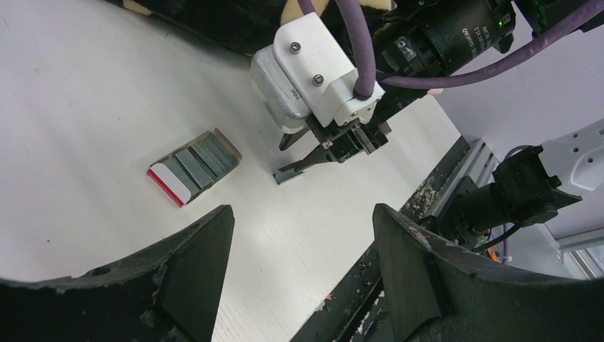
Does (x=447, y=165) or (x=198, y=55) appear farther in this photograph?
(x=447, y=165)

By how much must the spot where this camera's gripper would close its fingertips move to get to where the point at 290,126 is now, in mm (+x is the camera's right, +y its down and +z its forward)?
(-7, -43, 16)

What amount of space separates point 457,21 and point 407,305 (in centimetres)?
17.7

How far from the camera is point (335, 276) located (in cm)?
30.2

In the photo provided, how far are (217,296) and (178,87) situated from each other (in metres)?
0.232

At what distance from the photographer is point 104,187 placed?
218 millimetres

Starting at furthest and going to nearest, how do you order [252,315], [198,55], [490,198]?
[490,198], [198,55], [252,315]

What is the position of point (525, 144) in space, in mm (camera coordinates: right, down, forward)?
(481, -61, 670)

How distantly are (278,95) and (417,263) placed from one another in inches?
3.82

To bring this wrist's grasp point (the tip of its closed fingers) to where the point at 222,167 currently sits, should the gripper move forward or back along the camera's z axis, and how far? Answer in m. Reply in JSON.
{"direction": "forward", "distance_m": 0.125}

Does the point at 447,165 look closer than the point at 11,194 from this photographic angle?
No

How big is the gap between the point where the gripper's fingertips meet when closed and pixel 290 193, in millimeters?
167

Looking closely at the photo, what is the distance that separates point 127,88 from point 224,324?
21.0 cm

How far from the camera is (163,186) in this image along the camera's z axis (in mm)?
235

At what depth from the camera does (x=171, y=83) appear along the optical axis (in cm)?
29.1

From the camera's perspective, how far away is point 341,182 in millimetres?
369

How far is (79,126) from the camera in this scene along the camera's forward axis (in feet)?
0.744

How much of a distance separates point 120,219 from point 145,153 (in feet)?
0.190

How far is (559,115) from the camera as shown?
0.615 m

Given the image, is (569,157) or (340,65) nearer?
(340,65)

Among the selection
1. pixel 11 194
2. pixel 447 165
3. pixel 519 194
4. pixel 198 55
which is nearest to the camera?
pixel 11 194

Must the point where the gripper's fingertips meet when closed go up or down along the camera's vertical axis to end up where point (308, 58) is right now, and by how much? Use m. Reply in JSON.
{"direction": "up", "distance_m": 0.073}

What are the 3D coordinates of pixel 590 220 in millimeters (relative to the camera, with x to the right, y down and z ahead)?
(616, 106, 661)

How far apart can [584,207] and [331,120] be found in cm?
78.0

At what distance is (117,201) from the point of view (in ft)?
0.718

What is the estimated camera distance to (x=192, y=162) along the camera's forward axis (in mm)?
259

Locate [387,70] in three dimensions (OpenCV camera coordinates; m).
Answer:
(0.055, -0.069, 0.209)
